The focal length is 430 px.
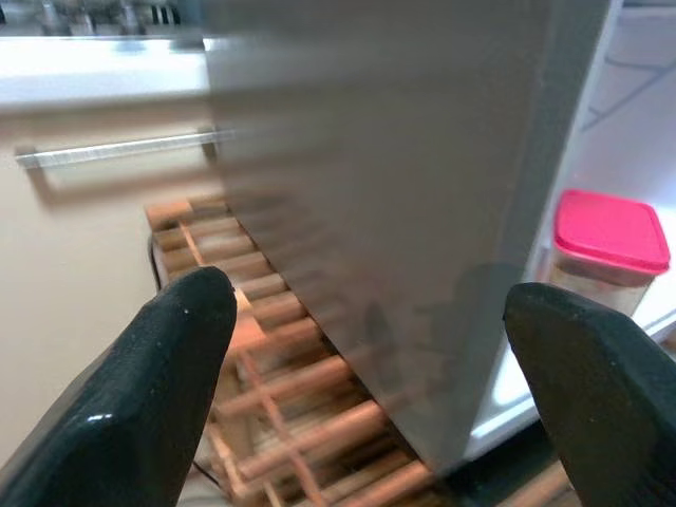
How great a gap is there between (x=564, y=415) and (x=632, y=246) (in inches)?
8.73

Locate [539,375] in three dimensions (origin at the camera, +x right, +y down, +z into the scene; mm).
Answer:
(40, 24, 86)

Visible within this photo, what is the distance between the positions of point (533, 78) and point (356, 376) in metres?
0.23

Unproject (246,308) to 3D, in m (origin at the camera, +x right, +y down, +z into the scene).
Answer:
(-0.078, 0.043, 0.351)

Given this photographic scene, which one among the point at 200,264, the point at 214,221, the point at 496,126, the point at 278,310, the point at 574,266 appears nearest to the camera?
the point at 496,126

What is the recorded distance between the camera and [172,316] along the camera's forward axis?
0.07 meters

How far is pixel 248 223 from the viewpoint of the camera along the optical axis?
0.45 metres

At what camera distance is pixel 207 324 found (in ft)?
0.26

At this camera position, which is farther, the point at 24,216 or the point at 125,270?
the point at 125,270

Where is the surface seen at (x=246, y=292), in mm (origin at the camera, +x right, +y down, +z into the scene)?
(-83, 31, 372)

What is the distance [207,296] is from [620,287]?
0.835 feet

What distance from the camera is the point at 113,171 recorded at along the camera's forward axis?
1.567 feet

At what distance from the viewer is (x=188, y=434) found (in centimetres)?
7.2

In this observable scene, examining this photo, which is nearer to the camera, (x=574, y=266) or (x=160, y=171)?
(x=574, y=266)

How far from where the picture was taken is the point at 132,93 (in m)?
0.44

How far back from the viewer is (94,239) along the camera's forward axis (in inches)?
19.81

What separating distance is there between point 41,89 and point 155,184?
143 millimetres

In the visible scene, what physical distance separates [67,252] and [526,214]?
1.704 ft

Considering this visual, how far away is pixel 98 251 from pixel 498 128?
51.1cm

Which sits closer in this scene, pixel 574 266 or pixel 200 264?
pixel 574 266

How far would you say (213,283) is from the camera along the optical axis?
0.293 ft

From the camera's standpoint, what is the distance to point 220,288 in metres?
0.09

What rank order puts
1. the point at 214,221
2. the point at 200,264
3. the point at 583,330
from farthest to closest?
the point at 214,221, the point at 200,264, the point at 583,330
